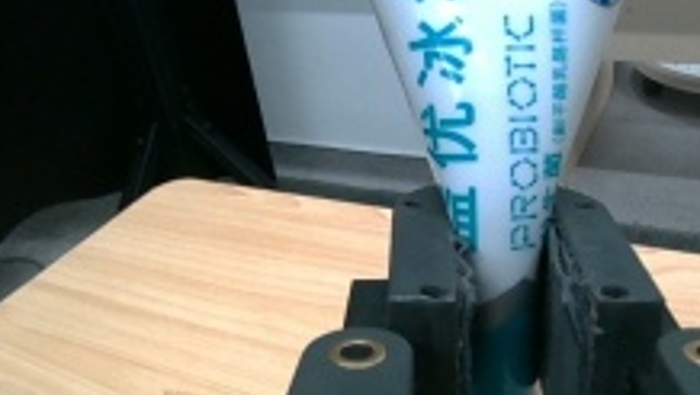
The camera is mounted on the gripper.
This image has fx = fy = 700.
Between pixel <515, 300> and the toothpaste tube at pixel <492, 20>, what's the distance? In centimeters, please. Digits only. 3.6
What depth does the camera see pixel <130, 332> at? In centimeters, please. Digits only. 41.3
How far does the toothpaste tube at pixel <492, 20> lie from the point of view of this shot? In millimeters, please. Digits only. 78
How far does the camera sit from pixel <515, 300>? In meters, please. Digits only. 0.090
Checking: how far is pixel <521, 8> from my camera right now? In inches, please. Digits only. 3.0
